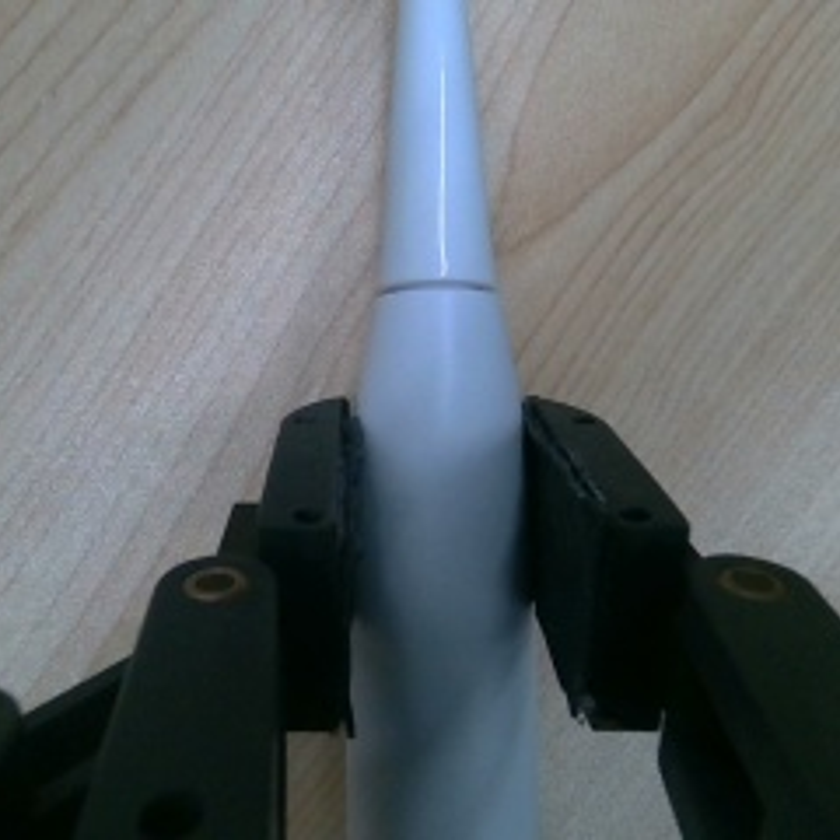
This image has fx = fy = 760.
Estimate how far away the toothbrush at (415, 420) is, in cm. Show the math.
Real size ≈ 1.9 cm
Edge pixels: (358, 420), (519, 420)
Size in pixels = 519 - 358 = 161 px
Distance = focal length · real size / size in pixels = 760 · 1.9 / 161 = 9.0 cm
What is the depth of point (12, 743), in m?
0.058
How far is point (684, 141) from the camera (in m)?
0.117
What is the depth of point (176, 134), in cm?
11.3
